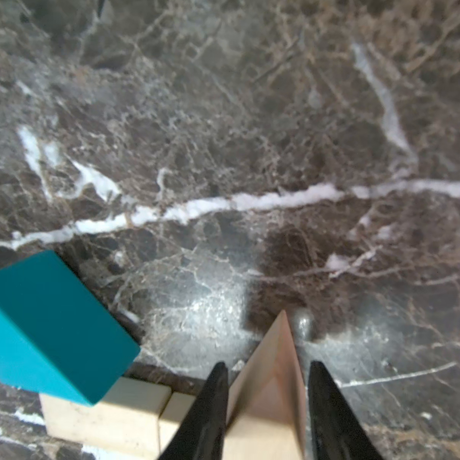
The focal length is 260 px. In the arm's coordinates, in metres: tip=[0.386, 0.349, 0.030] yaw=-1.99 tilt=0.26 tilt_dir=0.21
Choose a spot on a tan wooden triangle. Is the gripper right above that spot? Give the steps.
Tan wooden triangle: at (270, 411)
Going straight down, the gripper lands at: (268, 378)
Gap right in the picture ~ 0.003 m
Gap up in the picture ~ 0.001 m
Picture right, in the arm's axes = (cos(yaw), sin(yaw)) = (cos(-1.99), sin(-1.99)) = (-0.407, -0.913)
Picture up, in the arm's axes = (-sin(yaw), cos(yaw)) = (0.913, -0.407)
Move = gap right * picture right + gap up * picture up = 0.003 * (-0.407, -0.913) + 0.001 * (0.913, -0.407) = (0.000, -0.003) m
New position = tip + move = (0.386, 0.349) + (0.000, -0.003) = (0.386, 0.346) m
Length of the move = sqrt(0.000**2 + (-0.003)**2) = 0.003 m
Lined up (within 0.02 m)? 0.003 < 0.02, so yes
